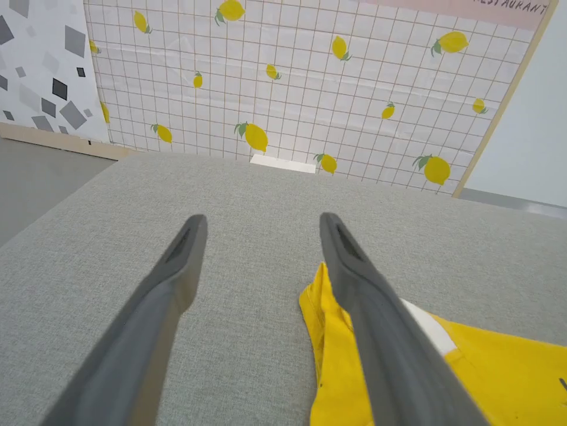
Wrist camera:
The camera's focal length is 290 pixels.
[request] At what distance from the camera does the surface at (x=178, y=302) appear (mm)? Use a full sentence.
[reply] The photo places the surface at (x=178, y=302) at a depth of 78 millimetres.
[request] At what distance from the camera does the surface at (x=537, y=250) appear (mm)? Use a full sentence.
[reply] The photo places the surface at (x=537, y=250) at a depth of 377 millimetres.
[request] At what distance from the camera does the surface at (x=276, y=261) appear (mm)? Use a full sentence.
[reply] The photo places the surface at (x=276, y=261) at a depth of 293 millimetres.
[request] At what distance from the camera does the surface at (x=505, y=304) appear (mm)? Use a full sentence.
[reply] The photo places the surface at (x=505, y=304) at a depth of 290 millimetres.
